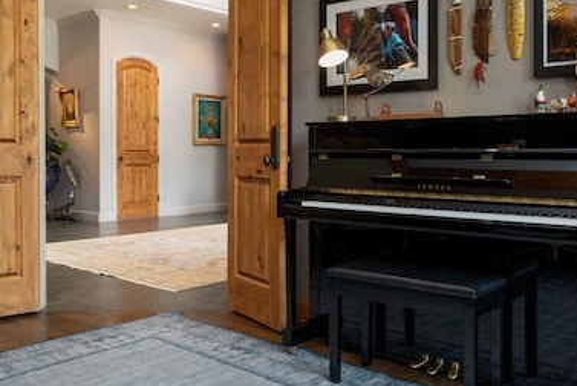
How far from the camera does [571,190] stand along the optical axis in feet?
7.27

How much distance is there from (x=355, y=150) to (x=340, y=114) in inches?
24.6

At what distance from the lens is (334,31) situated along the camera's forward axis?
137 inches

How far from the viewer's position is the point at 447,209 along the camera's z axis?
239cm

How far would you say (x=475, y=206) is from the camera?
2.34m

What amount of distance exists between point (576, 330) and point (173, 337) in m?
1.87

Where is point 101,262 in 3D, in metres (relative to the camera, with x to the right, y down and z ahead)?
(-1.62, 0.60, 5.44)

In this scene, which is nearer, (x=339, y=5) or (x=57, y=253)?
(x=339, y=5)

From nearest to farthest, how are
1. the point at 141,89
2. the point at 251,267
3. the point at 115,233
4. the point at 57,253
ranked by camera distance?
the point at 251,267
the point at 57,253
the point at 115,233
the point at 141,89

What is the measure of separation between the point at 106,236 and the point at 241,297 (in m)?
3.93

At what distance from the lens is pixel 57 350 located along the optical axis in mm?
3017

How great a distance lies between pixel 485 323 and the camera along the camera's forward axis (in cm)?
258

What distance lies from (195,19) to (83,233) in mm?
3690

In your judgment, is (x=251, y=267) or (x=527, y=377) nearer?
(x=527, y=377)

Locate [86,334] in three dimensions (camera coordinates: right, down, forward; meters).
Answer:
(-1.05, 0.74, 3.28)

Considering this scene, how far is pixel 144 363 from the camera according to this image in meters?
2.83

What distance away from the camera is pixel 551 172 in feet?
7.48

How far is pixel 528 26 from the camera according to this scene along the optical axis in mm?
2765

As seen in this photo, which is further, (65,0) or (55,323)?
(65,0)

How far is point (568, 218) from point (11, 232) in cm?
297

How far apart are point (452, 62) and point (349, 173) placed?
2.41 ft

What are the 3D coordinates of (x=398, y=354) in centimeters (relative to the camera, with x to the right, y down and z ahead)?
(49, 73, 287)

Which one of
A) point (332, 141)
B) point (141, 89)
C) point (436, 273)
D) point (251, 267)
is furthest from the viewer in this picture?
point (141, 89)
